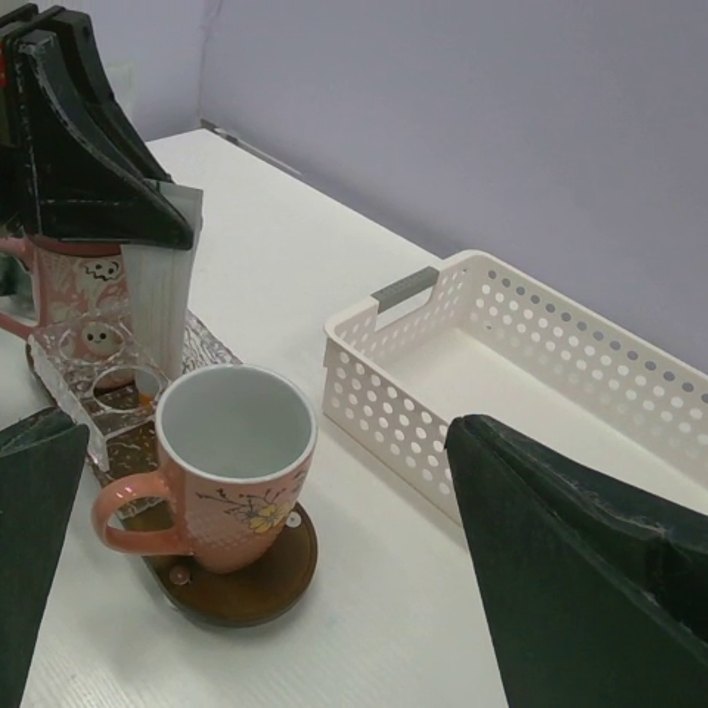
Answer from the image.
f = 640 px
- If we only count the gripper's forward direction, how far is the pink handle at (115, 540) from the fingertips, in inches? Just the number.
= 2.0
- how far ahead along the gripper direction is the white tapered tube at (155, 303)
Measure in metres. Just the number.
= 0.182
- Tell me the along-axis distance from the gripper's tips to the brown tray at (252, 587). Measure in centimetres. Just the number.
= 4.7
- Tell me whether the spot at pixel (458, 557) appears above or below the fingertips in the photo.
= Below
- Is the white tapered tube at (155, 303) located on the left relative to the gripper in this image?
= Yes
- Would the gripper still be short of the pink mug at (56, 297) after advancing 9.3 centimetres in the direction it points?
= Yes
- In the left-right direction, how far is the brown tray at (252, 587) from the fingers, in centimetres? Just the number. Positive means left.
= 1.0
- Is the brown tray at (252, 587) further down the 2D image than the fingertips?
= Yes
